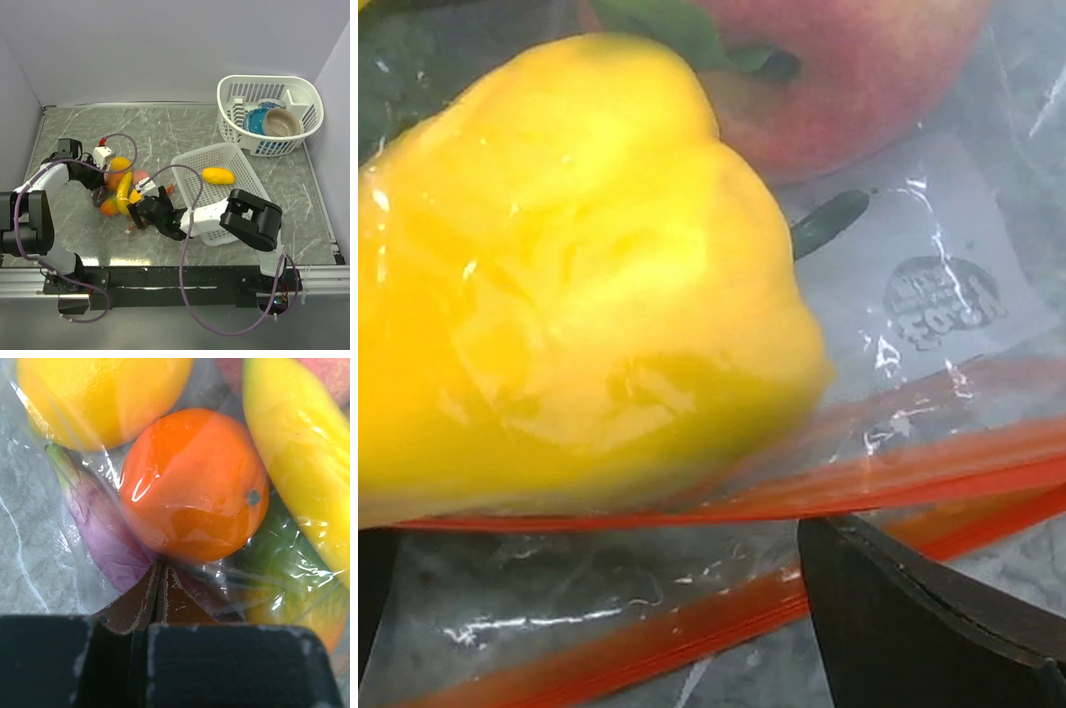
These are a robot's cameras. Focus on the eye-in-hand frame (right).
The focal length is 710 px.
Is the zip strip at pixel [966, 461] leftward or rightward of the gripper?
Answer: Right.
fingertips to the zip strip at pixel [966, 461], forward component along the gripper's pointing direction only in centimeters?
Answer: ~1.4 cm.
